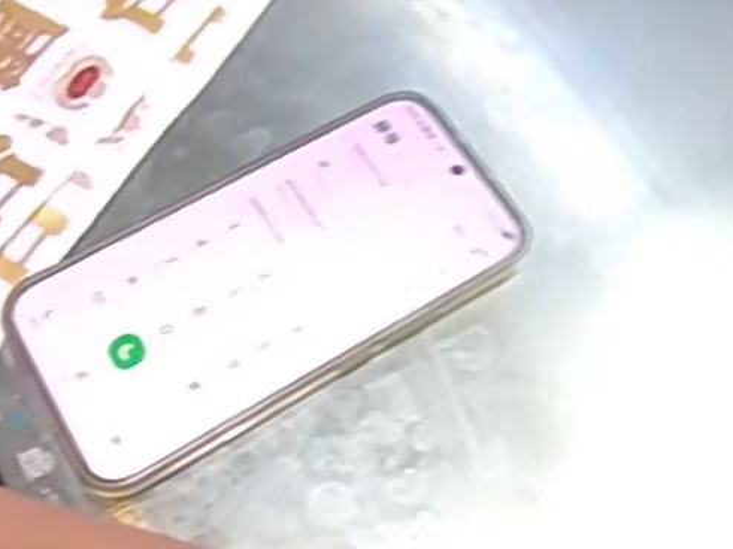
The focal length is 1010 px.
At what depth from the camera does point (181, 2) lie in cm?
37.1

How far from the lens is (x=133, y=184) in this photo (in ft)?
1.13

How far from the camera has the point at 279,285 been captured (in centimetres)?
31.6

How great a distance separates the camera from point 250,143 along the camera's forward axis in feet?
1.16

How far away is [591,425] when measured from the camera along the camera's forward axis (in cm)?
31.2

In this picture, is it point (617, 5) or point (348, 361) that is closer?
point (348, 361)

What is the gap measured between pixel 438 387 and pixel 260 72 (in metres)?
0.14

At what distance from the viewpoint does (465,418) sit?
0.31 meters

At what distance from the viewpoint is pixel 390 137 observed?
1.121 ft

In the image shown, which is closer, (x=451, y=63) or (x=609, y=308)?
(x=609, y=308)

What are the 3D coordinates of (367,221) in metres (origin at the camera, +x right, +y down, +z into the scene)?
(0.000, -0.017, 0.327)

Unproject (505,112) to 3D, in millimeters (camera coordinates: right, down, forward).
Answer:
(49, -58, 358)

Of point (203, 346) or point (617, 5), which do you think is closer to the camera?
point (203, 346)

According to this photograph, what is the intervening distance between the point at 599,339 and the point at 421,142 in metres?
0.09

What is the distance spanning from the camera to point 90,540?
20.9 centimetres

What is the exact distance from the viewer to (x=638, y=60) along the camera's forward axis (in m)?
0.37

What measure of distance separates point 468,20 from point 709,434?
17.3 centimetres

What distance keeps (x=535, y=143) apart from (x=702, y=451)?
0.12m

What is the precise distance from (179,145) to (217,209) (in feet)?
0.13

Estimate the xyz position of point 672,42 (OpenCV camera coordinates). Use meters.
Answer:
(0.114, -0.087, 0.375)

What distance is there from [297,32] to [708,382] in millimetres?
193
